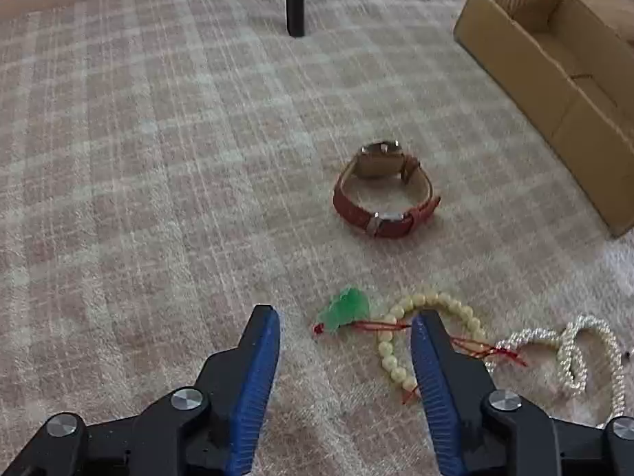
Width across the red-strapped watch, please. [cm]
5.9
